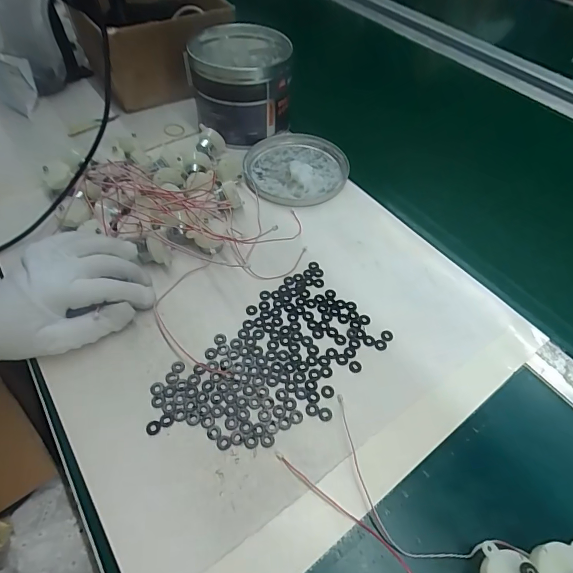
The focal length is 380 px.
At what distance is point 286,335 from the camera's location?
34.3 cm

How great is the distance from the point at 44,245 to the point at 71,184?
0.344ft

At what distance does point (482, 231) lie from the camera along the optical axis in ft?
3.66

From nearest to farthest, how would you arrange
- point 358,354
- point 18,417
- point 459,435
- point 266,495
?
point 266,495 → point 459,435 → point 358,354 → point 18,417

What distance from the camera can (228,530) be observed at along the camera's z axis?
253 millimetres

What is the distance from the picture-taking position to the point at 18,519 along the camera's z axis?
378 millimetres

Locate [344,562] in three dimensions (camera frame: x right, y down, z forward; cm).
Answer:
(3.7, 17.8, 24.6)

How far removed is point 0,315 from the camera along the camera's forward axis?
300 millimetres

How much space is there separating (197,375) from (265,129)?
0.33 m

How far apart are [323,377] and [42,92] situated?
1.873ft

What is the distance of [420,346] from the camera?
1.120 ft

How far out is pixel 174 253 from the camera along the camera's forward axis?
15.21 inches

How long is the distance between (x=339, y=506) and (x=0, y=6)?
0.65m

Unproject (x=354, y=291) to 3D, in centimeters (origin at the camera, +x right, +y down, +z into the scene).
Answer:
(6.7, 0.5, 37.6)

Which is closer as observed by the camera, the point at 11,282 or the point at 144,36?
the point at 11,282

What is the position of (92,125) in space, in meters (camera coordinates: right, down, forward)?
(-0.261, -0.216, 0.512)

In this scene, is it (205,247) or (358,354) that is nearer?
(358,354)

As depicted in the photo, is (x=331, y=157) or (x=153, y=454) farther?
(x=331, y=157)

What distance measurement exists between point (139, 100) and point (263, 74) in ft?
0.77

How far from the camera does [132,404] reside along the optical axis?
0.30 meters

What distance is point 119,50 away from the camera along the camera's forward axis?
0.49 meters

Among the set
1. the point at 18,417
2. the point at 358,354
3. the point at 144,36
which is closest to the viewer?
the point at 358,354

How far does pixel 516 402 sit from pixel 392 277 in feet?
0.50
